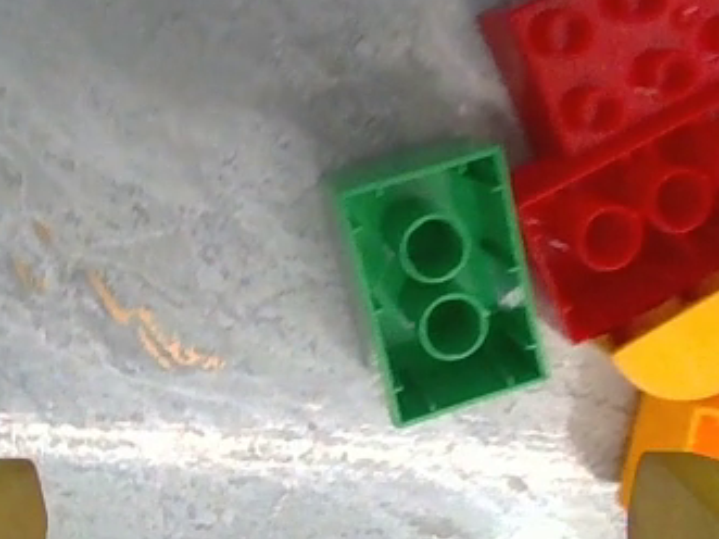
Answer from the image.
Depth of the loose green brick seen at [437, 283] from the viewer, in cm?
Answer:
16.6
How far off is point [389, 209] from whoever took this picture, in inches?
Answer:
6.4
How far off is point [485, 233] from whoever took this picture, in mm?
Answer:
167
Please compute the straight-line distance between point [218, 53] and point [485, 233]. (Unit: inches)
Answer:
2.5
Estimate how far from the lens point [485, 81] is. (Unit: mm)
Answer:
176
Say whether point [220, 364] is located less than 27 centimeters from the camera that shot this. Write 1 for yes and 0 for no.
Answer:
1
